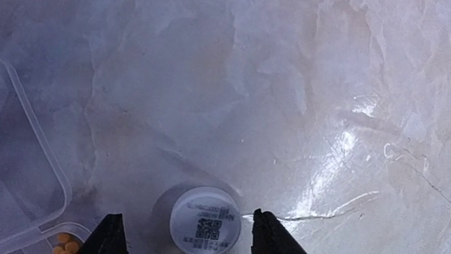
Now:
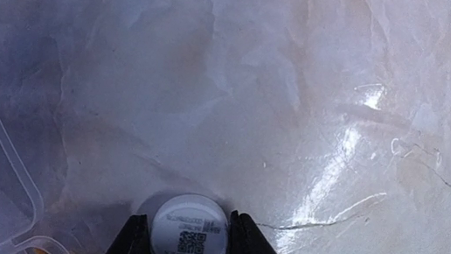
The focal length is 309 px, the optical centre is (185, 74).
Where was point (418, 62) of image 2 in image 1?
[410, 77]
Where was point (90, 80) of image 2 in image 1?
[121, 79]
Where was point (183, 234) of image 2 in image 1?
[201, 221]
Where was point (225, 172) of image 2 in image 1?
[240, 167]
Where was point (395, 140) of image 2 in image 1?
[387, 145]
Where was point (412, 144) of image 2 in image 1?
[403, 150]
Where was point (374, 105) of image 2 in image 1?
[370, 113]
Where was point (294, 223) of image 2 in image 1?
[298, 215]
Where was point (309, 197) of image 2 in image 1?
[312, 192]
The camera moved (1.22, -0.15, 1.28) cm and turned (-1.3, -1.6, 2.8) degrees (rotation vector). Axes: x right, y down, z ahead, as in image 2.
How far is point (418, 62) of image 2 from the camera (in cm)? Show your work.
Match in image 1: (410, 77)
Lens distortion: too large to triangulate
Estimated depth ≈ 10.4 cm
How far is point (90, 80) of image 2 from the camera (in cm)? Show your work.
Match in image 1: (121, 79)
Lens distortion: small
Corrected for the turn = (121, 79) rotated by (1.3, 1.6, -2.8) degrees = (130, 75)
Disparity in x = 130 - 90 = 40 px
Pixels from centre = 130 - 185 = -55 px
Depth = (focal length × move right - pixels from centre × move ahead) / disparity = (309 × 1.22 - (-55) × 1.28) / 40 = (376.98 - (-70.4)) / 40 = 447.38 / 40 = 11.2 cm
